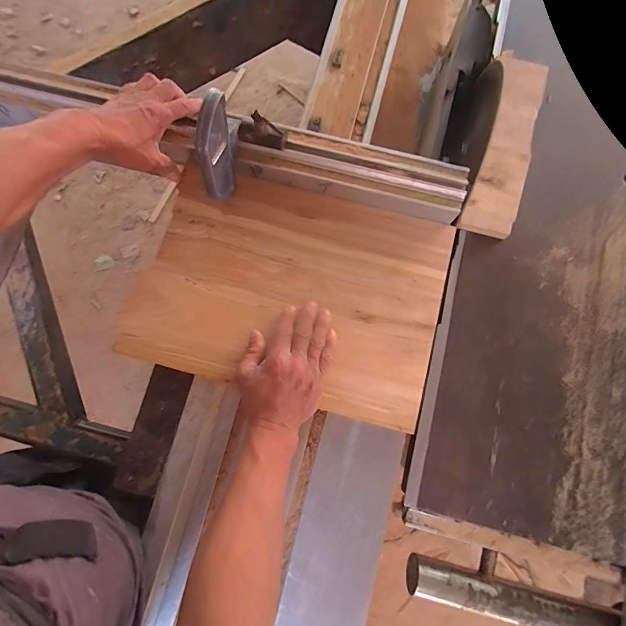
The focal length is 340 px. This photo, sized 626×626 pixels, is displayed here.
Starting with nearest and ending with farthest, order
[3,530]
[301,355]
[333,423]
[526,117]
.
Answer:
[3,530] < [301,355] < [333,423] < [526,117]

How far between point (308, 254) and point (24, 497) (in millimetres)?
410

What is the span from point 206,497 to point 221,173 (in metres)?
0.424

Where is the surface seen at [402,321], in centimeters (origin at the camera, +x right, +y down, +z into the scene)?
(12.4, 1.2, 46.9)

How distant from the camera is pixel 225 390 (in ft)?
1.559

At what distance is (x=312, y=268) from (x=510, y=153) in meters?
0.350

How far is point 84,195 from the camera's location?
4.925 ft

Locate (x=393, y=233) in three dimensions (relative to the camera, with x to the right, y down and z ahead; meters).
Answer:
(0.116, -0.115, 0.490)

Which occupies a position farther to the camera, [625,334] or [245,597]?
[625,334]

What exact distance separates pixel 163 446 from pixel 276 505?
0.191m

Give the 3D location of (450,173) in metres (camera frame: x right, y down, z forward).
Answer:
(0.190, -0.192, 0.466)

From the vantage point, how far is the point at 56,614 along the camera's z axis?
0.263 meters

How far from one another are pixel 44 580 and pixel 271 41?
1.456 m

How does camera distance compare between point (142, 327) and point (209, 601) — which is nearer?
point (209, 601)

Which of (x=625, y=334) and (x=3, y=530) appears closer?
(x=3, y=530)

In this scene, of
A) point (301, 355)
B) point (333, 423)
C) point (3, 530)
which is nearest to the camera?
point (3, 530)

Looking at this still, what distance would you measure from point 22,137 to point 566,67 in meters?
0.775

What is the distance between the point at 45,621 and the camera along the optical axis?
0.257m

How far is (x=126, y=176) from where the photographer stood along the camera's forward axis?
5.018ft

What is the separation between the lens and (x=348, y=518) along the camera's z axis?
0.443 metres

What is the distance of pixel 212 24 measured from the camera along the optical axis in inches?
40.23

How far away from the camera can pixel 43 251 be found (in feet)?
4.610

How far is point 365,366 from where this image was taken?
45.7 centimetres
